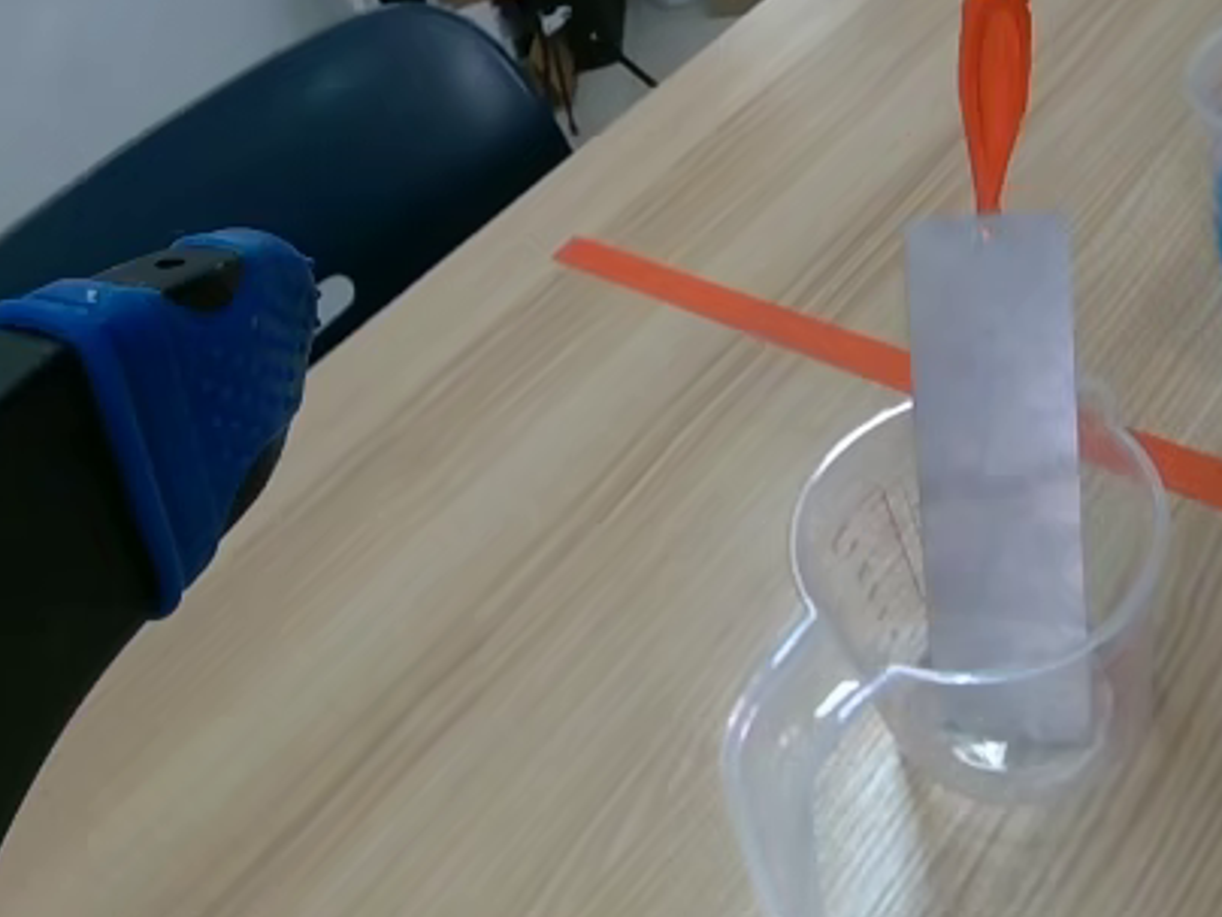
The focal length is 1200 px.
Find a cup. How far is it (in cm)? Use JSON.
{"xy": [854, 658], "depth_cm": 29.1}
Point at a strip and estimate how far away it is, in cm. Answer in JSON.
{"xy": [1196, 476], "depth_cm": 38.8}
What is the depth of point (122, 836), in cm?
40.8
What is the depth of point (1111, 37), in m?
0.61
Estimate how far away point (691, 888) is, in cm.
33.5
